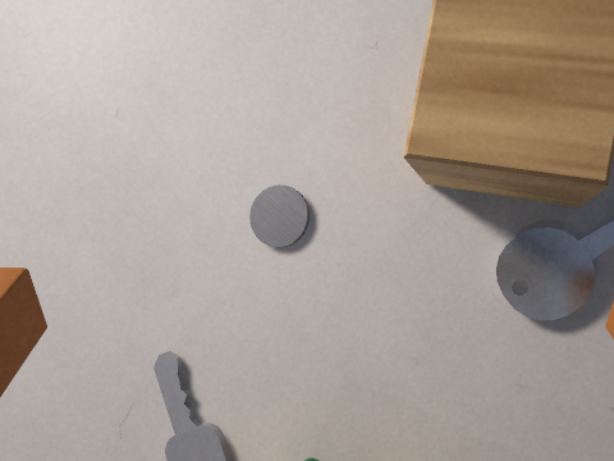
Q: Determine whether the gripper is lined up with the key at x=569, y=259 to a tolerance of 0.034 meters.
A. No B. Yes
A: A. No
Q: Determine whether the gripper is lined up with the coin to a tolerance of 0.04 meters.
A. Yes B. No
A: A. Yes
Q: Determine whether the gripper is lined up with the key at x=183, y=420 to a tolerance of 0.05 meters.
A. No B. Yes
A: A. No
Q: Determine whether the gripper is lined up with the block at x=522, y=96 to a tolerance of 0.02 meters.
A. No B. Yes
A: A. No
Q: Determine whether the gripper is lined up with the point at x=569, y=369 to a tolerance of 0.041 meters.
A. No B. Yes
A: A. No
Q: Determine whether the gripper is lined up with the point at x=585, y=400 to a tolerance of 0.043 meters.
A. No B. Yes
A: A. No
